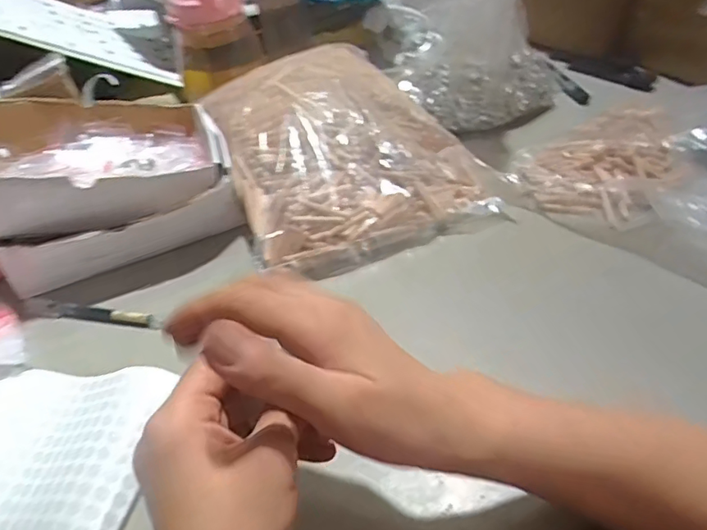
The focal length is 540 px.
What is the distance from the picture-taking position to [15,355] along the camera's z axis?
445mm

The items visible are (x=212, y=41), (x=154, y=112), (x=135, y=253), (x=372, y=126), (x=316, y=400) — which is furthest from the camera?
(x=212, y=41)

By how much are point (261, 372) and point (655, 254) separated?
1.361 ft

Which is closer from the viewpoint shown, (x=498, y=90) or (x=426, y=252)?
(x=426, y=252)

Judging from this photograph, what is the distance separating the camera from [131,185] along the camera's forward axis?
19.22 inches

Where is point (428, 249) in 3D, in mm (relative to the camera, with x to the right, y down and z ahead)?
(74, -16, 530)

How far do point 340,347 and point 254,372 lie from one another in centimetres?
4.1

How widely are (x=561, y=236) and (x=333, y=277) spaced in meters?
0.223

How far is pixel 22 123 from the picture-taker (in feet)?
1.903

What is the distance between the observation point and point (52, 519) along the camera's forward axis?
1.079 ft

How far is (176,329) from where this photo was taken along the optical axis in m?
0.270

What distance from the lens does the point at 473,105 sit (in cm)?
67.7

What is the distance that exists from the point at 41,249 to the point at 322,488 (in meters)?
0.331

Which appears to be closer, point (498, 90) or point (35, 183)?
point (35, 183)

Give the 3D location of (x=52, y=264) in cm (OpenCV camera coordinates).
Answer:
(-27.3, 0.0, 48.7)

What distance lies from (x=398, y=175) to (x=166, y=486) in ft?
1.272

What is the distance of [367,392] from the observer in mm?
229

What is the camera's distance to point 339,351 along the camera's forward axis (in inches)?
9.45

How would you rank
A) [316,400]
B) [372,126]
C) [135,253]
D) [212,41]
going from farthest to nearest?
[212,41] → [372,126] → [135,253] → [316,400]

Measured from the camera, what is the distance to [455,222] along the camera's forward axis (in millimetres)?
540

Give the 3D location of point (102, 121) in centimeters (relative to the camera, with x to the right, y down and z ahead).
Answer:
(-28.6, -16.3, 61.2)

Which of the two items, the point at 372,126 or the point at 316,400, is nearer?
the point at 316,400

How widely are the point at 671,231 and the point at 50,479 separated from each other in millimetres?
530
